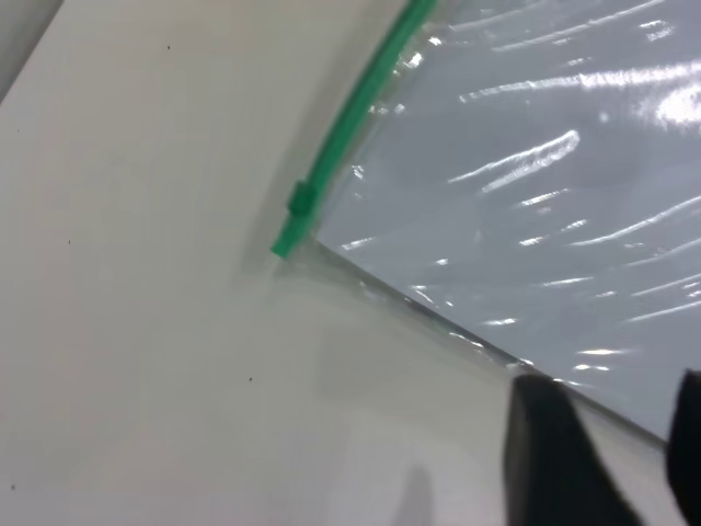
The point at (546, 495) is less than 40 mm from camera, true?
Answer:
no
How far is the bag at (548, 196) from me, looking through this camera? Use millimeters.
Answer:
266 mm
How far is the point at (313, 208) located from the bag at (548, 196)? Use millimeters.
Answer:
93 mm
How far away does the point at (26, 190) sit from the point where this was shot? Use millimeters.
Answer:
282 mm
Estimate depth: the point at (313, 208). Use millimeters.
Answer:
269 mm
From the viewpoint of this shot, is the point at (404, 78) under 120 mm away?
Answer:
no
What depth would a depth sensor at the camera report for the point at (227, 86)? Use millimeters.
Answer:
298 mm
